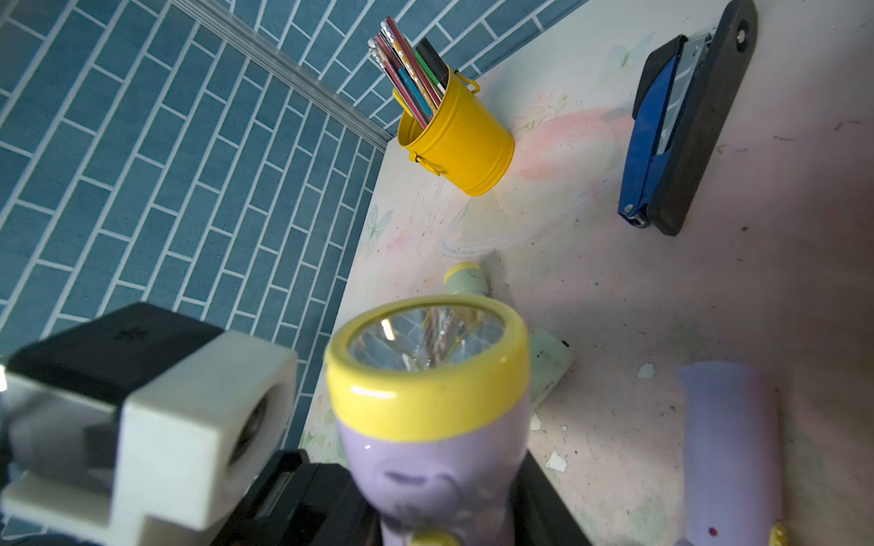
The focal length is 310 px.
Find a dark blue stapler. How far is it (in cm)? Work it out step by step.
Location: (693, 71)
Edges: (637, 90), (722, 124)
Size in the image = √((722 - 637)² + (124 - 90)²) = 92 px
Actual size ≈ 6.7 cm
Depth = focal length · actual size / size in the image = 310 · 6.7 / 92 = 22.6 cm
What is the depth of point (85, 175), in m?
0.474
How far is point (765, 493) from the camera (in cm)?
14.3
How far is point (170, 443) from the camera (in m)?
0.061
